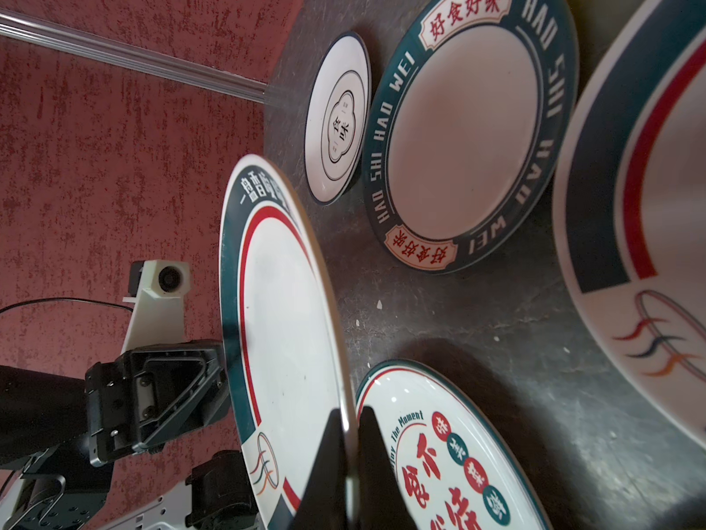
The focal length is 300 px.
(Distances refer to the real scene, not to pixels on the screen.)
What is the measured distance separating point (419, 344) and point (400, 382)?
0.106 feet

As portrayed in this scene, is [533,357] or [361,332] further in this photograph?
[361,332]

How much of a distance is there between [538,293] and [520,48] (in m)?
0.126

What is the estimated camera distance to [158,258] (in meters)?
0.674

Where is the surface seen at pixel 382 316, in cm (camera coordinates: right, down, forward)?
(2.8, 4.6, 29.0)

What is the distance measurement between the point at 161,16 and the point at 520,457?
2.743 ft

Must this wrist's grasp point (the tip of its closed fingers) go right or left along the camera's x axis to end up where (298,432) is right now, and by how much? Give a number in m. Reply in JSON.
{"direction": "left", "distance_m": 0.025}

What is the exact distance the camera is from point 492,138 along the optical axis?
0.180 m

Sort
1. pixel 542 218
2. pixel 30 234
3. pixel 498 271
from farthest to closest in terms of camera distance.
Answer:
pixel 30 234, pixel 498 271, pixel 542 218

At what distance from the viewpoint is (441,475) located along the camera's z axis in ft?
0.714

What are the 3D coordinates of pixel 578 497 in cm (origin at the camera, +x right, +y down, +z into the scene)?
(10.9, 10.5, 14.8)

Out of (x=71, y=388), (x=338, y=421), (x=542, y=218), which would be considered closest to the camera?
(x=338, y=421)

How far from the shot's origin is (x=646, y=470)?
0.127m

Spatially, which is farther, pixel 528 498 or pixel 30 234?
pixel 30 234

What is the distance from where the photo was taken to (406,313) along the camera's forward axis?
26.0 centimetres

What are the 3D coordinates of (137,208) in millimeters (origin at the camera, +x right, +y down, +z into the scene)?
(-490, -121, 657)

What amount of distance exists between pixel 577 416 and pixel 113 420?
0.283 meters

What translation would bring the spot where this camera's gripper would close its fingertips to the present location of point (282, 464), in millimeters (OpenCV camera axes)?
(-36, 55, 71)

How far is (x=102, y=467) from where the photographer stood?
0.272 metres

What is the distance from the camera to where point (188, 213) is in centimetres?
70.7

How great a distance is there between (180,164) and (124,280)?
0.278 m

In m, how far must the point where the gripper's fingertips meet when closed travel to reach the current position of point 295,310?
0.060

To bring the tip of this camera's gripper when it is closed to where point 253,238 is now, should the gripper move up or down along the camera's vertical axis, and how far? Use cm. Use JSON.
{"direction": "up", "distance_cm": 6.2}

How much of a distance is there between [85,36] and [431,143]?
2.665 ft

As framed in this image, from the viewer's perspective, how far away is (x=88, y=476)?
10.35 inches

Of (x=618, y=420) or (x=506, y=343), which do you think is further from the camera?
(x=506, y=343)

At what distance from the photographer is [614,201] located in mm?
126
